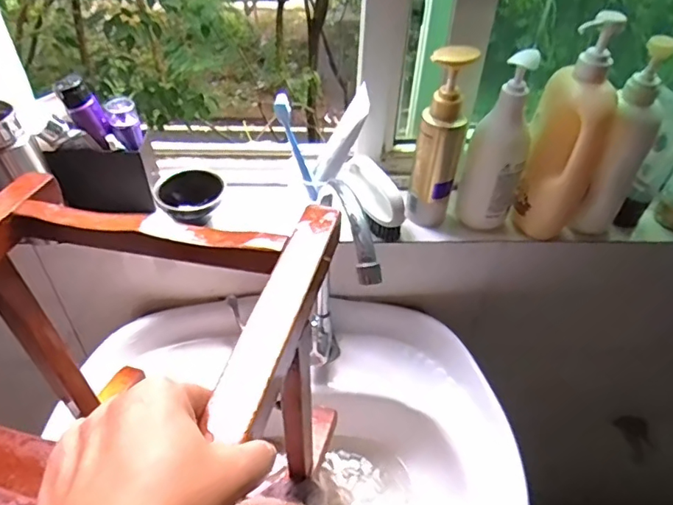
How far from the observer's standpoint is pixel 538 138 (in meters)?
0.62

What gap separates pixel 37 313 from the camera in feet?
1.64

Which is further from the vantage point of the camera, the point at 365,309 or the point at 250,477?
the point at 365,309

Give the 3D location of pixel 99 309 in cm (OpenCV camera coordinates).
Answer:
(-33.6, 8.1, 75.1)

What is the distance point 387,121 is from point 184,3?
5.842 feet

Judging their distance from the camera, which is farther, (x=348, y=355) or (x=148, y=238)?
(x=348, y=355)

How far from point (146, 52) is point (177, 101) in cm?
24.7

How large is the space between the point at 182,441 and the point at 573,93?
535 millimetres

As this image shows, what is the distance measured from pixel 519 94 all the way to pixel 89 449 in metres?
0.54

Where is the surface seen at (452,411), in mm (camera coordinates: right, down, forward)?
(148, 202, 674)

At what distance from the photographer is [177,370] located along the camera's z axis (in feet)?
2.30

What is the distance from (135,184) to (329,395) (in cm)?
38.7

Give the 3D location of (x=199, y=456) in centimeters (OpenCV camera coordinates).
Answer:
(-6.1, 9.1, 23.6)

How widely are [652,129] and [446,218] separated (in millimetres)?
265

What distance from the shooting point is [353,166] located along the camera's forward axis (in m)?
0.72

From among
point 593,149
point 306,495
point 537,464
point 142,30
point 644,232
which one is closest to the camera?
point 306,495

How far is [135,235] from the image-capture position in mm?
420

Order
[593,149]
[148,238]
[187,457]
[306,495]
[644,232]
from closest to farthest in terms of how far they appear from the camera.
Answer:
[187,457]
[148,238]
[306,495]
[593,149]
[644,232]

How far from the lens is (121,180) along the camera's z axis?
0.72m

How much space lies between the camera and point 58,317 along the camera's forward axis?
2.468 ft

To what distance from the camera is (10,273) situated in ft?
1.53

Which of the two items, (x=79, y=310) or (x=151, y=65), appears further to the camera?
(x=151, y=65)

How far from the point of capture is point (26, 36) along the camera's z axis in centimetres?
231.3
